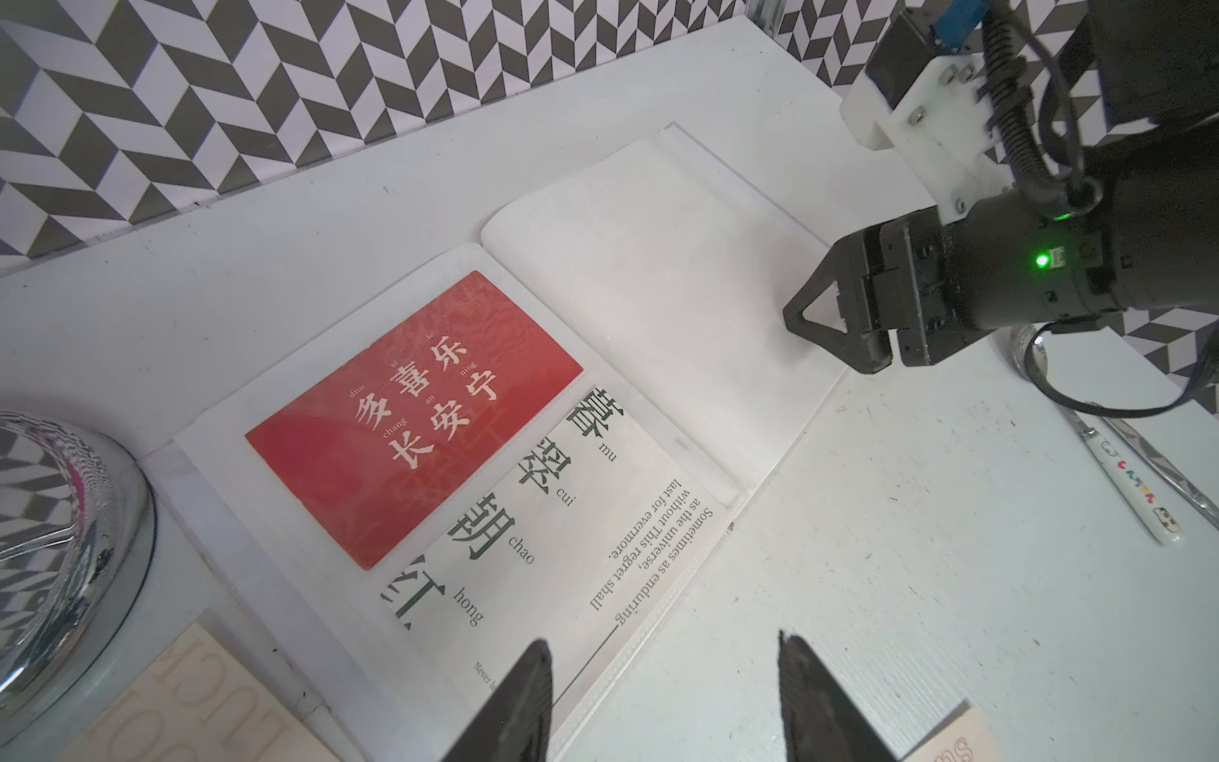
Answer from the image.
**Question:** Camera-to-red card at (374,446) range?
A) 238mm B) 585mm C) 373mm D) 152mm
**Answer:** A

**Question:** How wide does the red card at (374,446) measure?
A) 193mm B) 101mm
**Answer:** B

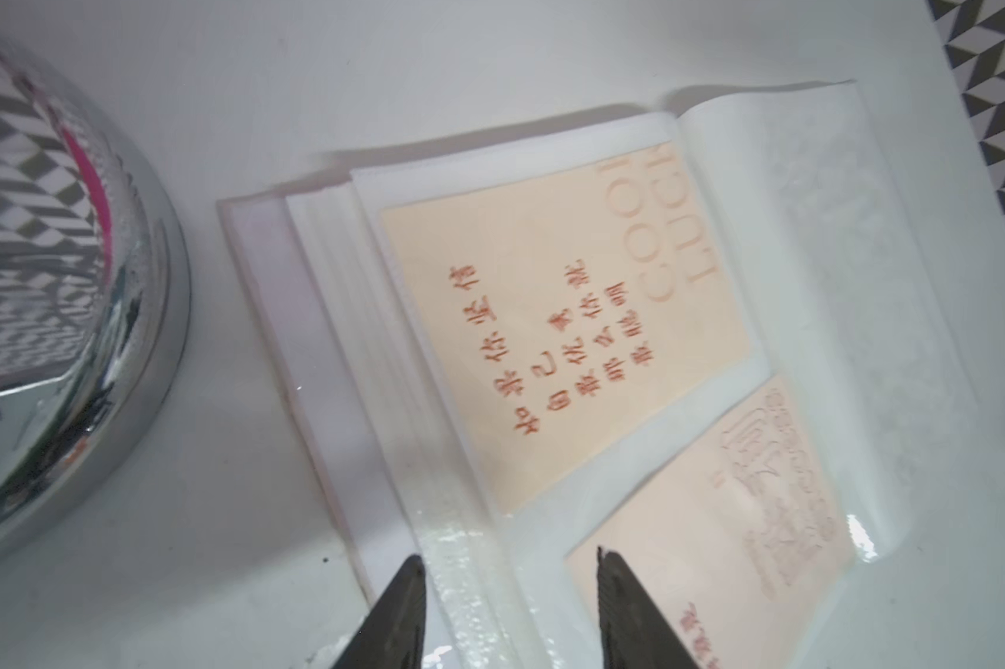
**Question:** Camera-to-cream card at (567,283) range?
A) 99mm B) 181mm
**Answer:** B

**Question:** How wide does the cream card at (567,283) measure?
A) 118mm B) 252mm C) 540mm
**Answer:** A

